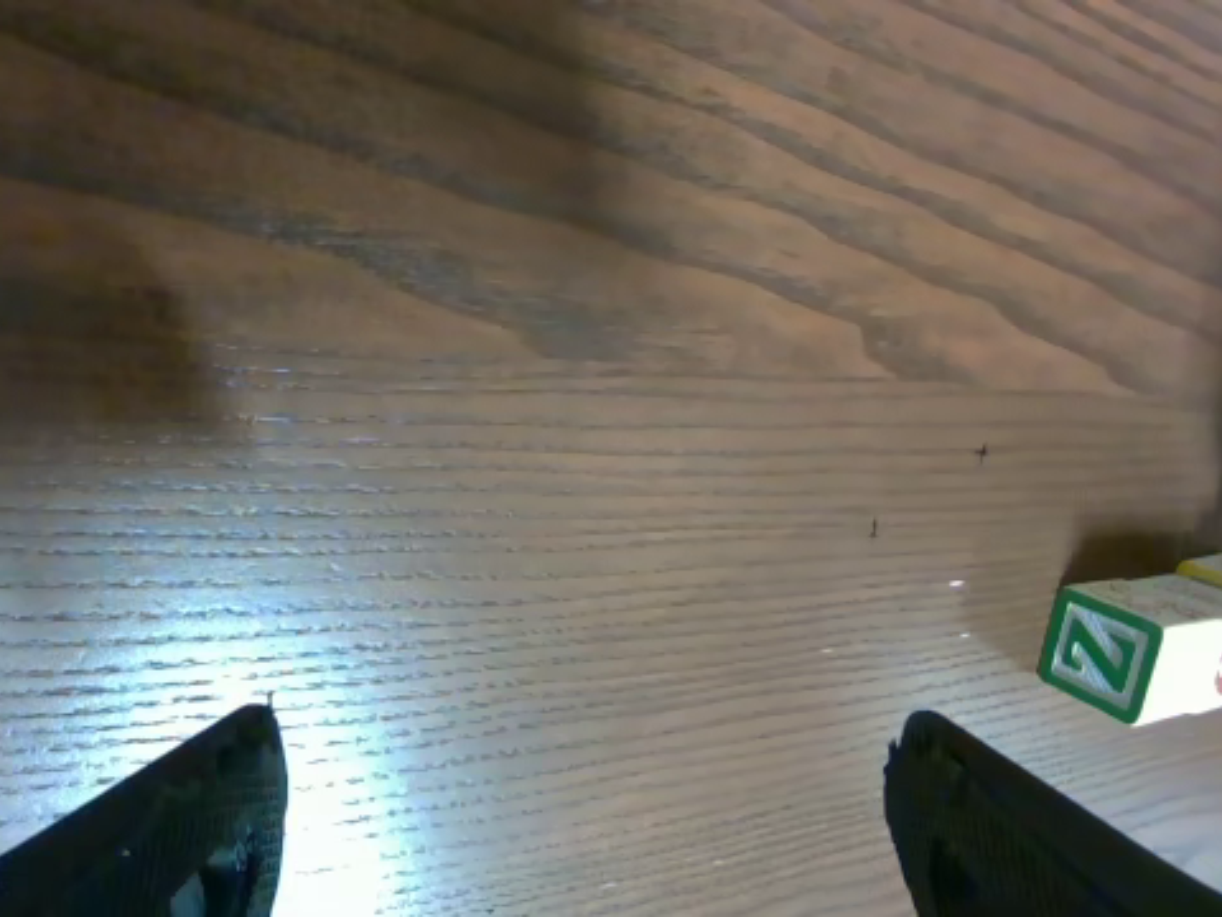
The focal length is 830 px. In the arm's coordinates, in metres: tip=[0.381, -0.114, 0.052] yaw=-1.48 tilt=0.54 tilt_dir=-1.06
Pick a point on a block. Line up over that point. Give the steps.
Block: at (1157, 640)
Spot straight below the gripper: (419, 574)
Error right in the picture ≈ 0.184 m
Error up in the picture ≈ -0.041 m
Picture right, in the arm's axes = (cos(yaw), sin(yaw)) = (cos(-1.48), sin(-1.48)) = (0.091, -0.996)
Picture up, in the arm's axes = (-sin(yaw), cos(yaw)) = (0.996, 0.091)
Move = error right × picture right + error up × picture up = 0.184 × (0.091, -0.996) + (-0.041) × (0.996, 0.091) = (-0.024, -0.187) m
Goal = tip + move = (0.381, -0.114) + (-0.024, -0.187) = (0.357, -0.301) m
Distance to move = √((-0.024)² + (-0.187)²) = 0.189 m
Lined up before moving (within 0.02 m)? 0.189 ≥ 0.02, so no
